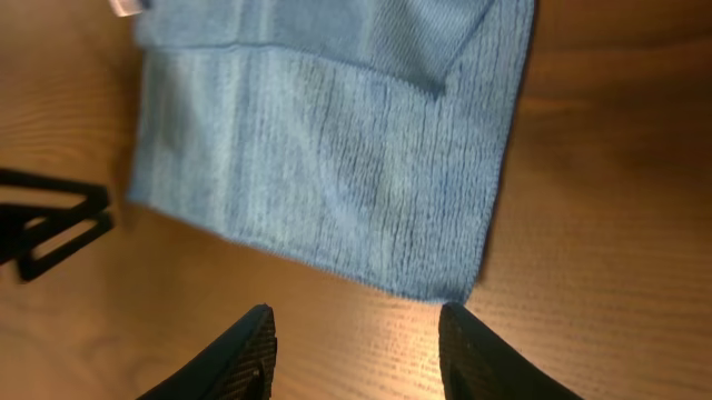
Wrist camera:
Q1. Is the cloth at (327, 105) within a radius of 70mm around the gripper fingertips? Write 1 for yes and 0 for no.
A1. 0

